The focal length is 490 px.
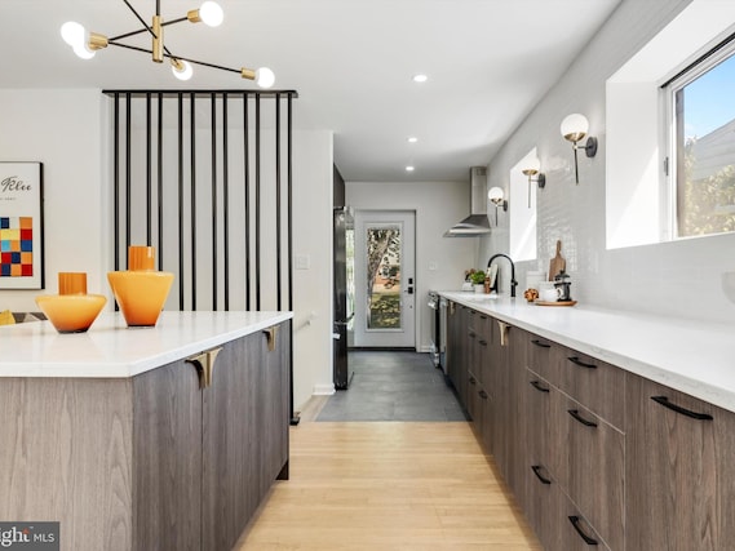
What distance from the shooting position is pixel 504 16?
96.5 inches

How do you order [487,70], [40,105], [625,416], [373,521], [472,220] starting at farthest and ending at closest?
[472,220] > [40,105] > [487,70] > [373,521] > [625,416]

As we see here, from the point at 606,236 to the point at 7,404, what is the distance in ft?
8.55

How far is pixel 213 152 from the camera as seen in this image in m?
3.50

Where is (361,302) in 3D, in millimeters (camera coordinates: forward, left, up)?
(7085, 90, -395)

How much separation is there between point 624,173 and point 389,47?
4.91 feet

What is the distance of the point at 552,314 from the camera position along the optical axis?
2.29m

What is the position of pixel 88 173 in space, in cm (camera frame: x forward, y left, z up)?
(371, 208, 76)

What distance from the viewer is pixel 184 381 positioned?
1298mm

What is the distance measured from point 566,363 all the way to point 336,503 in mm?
1366

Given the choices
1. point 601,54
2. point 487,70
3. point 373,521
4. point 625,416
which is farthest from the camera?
point 487,70

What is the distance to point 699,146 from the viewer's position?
2.20 meters

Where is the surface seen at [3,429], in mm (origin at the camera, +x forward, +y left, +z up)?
(1038, 756, -320)

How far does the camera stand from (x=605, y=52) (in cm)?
254

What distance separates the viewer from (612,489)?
1151 millimetres

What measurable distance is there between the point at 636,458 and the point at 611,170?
1937 millimetres

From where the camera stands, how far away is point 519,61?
298 cm

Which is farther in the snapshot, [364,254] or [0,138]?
[364,254]

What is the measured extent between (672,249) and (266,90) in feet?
9.43

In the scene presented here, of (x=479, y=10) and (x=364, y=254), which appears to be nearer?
(x=479, y=10)

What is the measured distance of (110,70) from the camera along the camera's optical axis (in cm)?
331

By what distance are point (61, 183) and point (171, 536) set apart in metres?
3.36
